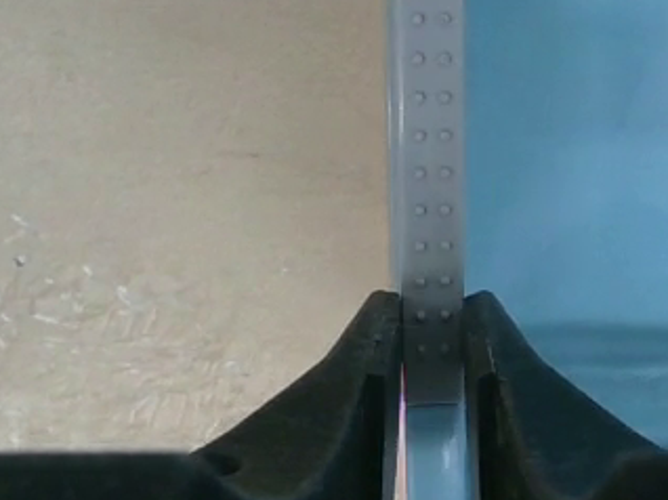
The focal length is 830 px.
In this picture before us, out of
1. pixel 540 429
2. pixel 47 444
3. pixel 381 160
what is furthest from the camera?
pixel 47 444

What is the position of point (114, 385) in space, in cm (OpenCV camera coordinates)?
(-7.1, 4.4, 28.1)

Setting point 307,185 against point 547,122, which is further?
point 307,185

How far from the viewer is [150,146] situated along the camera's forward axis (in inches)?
10.27

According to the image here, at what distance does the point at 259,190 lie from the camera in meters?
0.264

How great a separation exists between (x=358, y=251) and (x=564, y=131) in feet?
0.249

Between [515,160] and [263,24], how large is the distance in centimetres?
8.6

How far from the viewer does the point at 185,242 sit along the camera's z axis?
269mm

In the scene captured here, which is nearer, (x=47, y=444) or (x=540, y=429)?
(x=540, y=429)

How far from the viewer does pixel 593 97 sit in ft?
0.776

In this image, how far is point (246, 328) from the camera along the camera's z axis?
27.6cm

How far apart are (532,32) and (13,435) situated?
0.210m

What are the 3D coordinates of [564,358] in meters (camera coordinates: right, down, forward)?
(0.071, 0.034, 0.251)

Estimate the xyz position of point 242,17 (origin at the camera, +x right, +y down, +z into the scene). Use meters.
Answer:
(-0.027, -0.070, 0.251)

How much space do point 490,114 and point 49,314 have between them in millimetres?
153

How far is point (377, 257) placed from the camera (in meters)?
0.270

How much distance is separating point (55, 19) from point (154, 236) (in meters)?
0.071

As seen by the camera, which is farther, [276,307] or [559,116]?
[276,307]

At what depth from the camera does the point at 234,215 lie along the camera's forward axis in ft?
0.873

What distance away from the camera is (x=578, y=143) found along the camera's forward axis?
9.41 inches

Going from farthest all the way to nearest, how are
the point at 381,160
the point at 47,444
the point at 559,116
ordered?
the point at 47,444, the point at 381,160, the point at 559,116

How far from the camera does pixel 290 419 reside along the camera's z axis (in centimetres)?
9.0

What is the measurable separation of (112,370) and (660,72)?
19.7 cm
